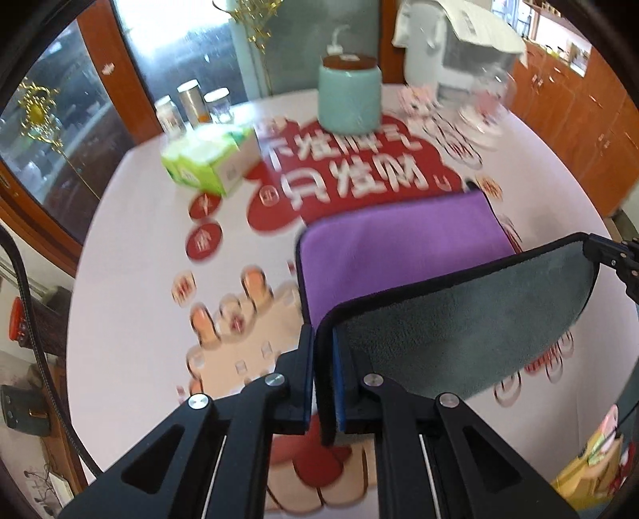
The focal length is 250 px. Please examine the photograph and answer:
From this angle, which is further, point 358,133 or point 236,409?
point 358,133

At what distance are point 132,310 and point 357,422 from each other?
32.6cm

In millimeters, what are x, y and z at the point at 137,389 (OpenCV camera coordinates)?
(-217, 144, 212)

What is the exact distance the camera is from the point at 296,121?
413 millimetres

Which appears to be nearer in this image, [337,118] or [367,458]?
[367,458]

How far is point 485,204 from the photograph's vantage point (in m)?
0.286

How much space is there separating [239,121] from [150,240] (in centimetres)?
31.5

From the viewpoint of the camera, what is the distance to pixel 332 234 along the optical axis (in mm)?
280

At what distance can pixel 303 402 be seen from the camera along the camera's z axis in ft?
0.233

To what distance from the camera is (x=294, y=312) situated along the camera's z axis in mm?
246

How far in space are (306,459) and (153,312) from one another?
0.244 meters

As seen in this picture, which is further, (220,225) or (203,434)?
(220,225)

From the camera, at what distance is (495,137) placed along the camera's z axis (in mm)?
333

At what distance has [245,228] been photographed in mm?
300

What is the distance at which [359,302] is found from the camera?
131mm

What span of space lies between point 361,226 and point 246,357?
0.632ft

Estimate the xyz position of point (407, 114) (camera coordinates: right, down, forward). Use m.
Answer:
(0.169, -0.291, 0.371)
